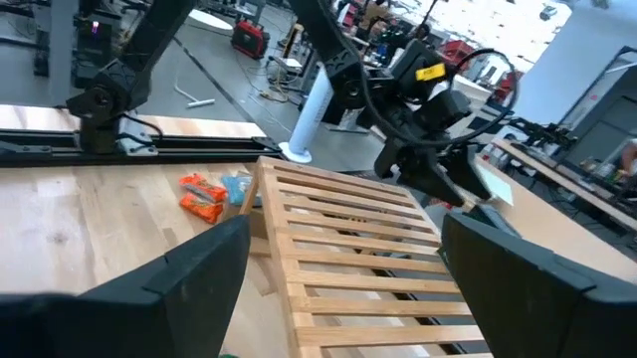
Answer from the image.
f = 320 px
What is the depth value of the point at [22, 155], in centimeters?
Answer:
45.9
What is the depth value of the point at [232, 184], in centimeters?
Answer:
52.0
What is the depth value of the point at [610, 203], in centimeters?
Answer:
247.8
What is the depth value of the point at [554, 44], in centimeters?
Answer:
418.3
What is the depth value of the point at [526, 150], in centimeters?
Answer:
276.8
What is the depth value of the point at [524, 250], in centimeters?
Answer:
7.7
